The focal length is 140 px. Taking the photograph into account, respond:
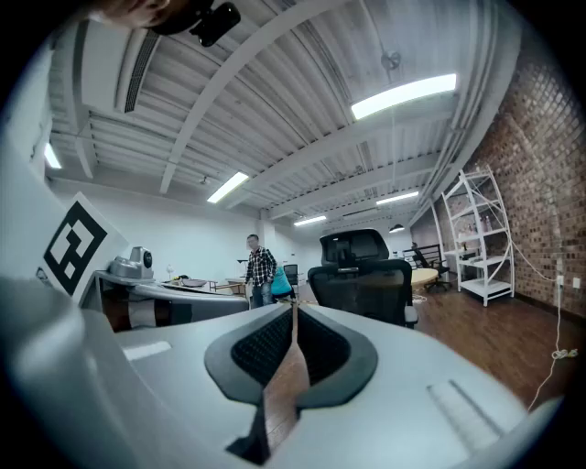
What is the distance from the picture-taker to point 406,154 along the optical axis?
2319mm

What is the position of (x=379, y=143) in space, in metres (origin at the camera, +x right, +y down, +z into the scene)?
(1.638, -1.749, 2.122)

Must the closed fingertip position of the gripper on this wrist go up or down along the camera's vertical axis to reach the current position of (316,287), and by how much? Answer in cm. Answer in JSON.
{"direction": "down", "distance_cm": 24.0}

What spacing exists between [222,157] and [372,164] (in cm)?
321.7

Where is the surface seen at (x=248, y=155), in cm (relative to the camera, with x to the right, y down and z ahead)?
(-85.0, -147.5, 230.2)

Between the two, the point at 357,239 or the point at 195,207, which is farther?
the point at 195,207

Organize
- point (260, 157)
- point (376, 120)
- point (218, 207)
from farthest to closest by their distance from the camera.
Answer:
point (218, 207)
point (260, 157)
point (376, 120)

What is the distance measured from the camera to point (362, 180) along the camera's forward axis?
3.125 metres

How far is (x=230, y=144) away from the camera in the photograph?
1966 millimetres

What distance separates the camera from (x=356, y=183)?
3204 millimetres

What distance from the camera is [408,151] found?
2.220 meters

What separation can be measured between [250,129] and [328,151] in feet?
4.167

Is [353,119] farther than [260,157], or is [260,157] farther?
[260,157]

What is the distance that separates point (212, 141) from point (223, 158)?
43.1 centimetres

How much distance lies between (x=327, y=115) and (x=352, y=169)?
161.6cm

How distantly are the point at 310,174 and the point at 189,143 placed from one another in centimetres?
255.5

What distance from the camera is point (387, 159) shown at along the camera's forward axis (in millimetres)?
2576

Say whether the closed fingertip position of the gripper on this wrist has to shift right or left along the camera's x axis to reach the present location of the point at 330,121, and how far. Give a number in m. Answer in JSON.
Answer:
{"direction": "right", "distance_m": 0.554}

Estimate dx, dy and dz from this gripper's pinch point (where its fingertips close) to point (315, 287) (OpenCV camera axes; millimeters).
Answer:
(125, 242, 631)

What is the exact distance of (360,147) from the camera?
227.7 cm

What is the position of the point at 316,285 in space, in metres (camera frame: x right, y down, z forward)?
(0.122, 0.281, 0.729)

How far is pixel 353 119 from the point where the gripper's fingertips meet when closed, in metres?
2.544

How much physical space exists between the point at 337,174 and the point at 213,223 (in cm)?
348.2

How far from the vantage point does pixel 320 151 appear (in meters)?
2.049

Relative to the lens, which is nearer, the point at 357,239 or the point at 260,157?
the point at 357,239

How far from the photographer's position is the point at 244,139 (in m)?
1.936

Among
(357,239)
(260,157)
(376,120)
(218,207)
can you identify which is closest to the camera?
(357,239)
